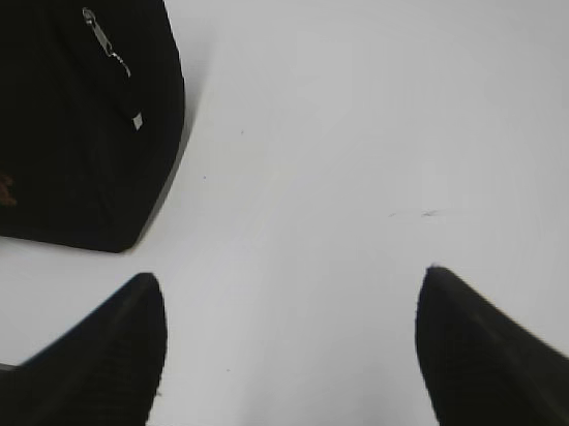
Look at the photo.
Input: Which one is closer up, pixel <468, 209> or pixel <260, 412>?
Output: pixel <260, 412>
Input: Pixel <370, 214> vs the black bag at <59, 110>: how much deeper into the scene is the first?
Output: 130 mm
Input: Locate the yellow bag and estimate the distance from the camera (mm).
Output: I can't find the yellow bag in this picture.
